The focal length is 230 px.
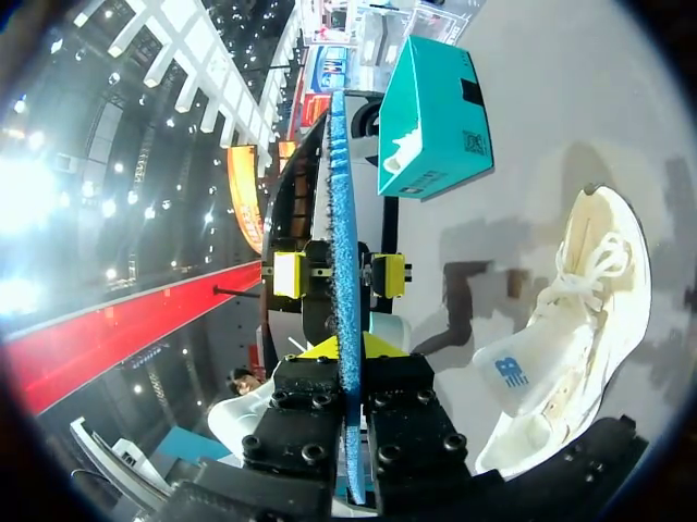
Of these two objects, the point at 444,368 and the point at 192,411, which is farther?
the point at 192,411

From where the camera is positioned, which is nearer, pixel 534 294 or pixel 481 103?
pixel 534 294

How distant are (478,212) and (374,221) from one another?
2.18 meters

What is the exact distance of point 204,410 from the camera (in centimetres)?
462.9

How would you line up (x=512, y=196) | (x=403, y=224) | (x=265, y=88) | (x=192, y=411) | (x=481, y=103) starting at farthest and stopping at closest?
1. (x=265, y=88)
2. (x=192, y=411)
3. (x=403, y=224)
4. (x=481, y=103)
5. (x=512, y=196)

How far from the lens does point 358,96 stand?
2.59m

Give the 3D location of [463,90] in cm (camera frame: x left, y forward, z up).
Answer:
(-20.2, 31.4, 29.4)

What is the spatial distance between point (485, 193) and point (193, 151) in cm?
646.6

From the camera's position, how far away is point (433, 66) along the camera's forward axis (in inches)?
12.08

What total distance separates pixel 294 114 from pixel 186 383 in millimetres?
8088

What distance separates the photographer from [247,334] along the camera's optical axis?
5399 millimetres

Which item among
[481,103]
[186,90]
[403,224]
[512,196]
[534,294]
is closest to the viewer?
[534,294]

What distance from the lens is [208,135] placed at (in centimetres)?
481.1

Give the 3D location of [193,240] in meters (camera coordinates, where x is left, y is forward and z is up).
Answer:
(4.046, 4.839, 0.244)

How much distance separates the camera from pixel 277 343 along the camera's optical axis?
2.61m

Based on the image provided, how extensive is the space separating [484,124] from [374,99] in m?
2.87

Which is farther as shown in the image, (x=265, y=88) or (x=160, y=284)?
(x=265, y=88)

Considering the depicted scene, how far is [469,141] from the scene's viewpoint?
0.32 metres

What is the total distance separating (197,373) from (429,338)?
23.225 feet

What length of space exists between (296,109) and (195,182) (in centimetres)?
329.4

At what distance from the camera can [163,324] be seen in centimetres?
378.2

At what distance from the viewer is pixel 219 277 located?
5350mm

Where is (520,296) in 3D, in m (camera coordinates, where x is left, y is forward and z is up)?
(-0.237, 0.262, -0.065)
